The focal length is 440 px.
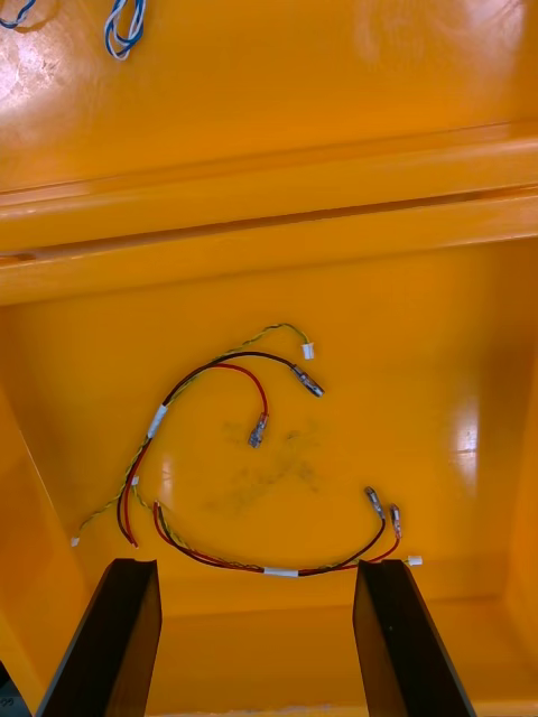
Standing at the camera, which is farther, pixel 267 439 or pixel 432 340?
pixel 267 439

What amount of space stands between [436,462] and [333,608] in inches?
5.60

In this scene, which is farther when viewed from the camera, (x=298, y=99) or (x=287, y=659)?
(x=287, y=659)

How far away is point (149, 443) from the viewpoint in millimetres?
265

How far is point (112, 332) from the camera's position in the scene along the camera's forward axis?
0.775 ft

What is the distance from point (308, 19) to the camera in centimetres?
17.7

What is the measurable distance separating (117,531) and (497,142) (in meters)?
0.297

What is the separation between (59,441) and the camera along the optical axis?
26.7 centimetres

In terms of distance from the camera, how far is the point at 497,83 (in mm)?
186

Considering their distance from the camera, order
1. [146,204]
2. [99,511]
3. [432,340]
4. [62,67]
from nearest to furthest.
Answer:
1. [146,204]
2. [62,67]
3. [432,340]
4. [99,511]

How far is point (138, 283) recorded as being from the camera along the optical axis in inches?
6.28

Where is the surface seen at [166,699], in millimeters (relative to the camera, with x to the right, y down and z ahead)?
(-61, 224, 287)

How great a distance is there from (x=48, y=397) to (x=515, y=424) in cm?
27.2

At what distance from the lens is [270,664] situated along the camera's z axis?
11.64 inches

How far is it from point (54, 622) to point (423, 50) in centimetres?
37.2

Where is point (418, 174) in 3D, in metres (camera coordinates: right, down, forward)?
(0.052, -0.060, 0.143)

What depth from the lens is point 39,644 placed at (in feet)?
0.872

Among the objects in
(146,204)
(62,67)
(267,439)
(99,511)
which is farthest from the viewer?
(99,511)

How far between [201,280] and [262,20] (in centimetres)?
11.2

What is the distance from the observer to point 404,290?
224mm

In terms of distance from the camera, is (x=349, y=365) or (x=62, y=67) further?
(x=349, y=365)

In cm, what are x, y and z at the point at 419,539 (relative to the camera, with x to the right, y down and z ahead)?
(10.7, 12.1, 29.4)

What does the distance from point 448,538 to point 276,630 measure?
5.48 inches
